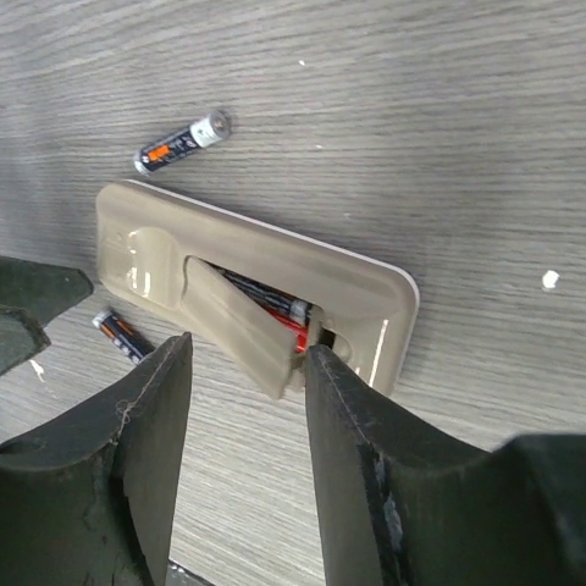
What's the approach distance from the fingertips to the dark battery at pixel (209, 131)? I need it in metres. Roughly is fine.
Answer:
0.08 metres
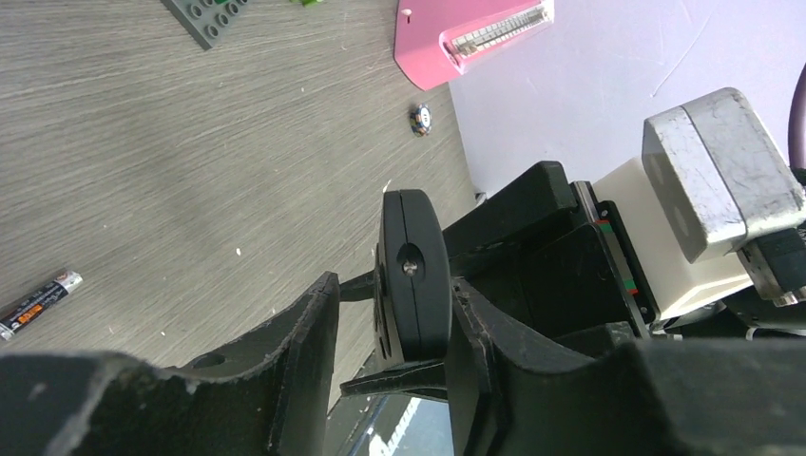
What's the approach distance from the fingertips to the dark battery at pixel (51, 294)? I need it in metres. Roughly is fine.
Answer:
0.03 metres
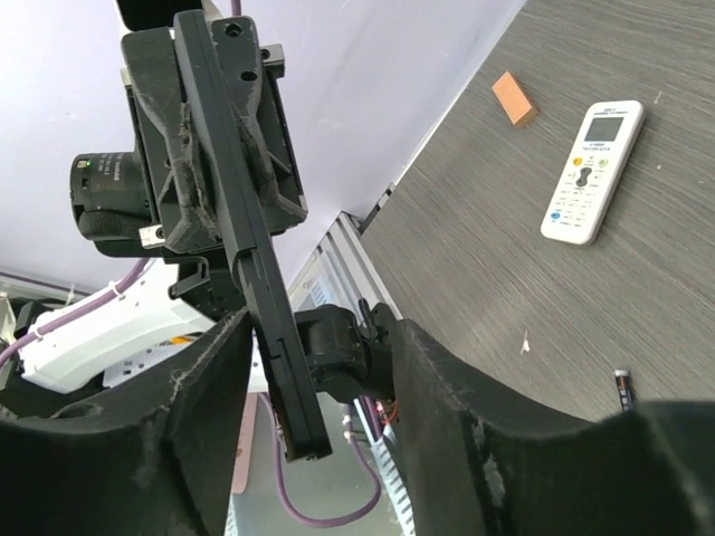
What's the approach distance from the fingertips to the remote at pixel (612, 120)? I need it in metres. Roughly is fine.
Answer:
0.29 metres
